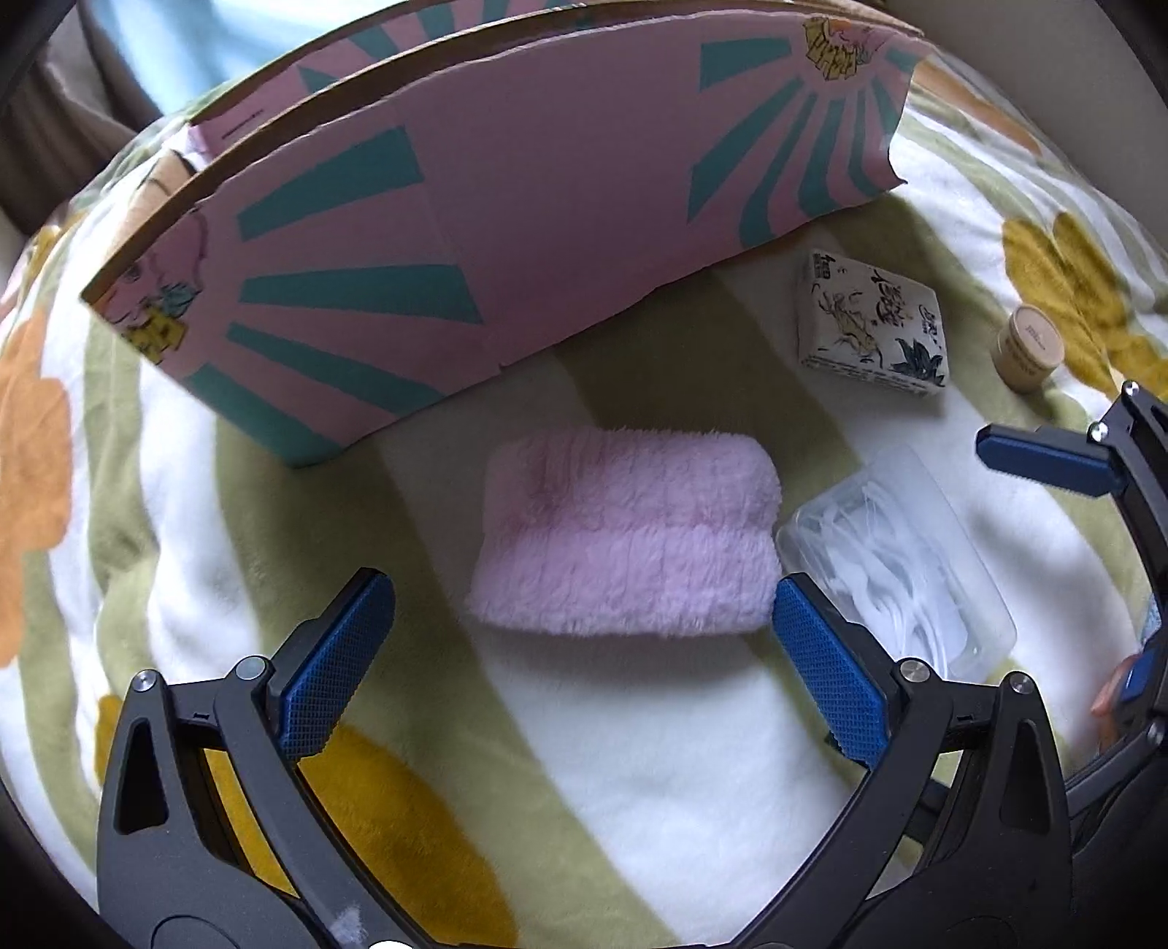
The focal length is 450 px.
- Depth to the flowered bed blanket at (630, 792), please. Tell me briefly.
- 0.103 m from the camera.
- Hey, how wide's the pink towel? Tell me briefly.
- Around 0.048 m across.
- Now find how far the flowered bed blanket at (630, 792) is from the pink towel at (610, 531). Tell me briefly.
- roughly 0.079 m
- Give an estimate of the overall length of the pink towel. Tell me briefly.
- Probably 0.071 m.
